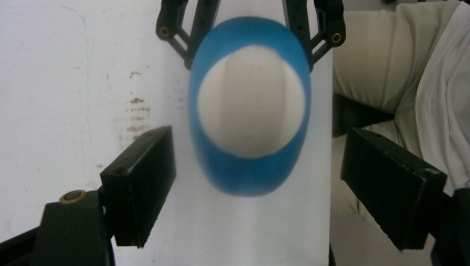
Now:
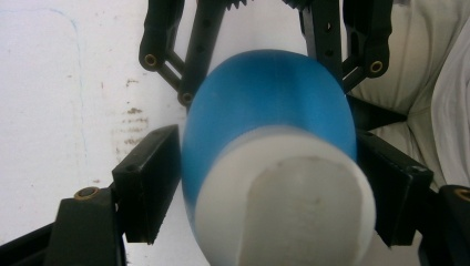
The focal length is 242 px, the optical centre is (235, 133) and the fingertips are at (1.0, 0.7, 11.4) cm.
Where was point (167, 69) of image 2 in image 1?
[176, 42]
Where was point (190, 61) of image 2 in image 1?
[194, 34]
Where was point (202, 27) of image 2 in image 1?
[204, 5]
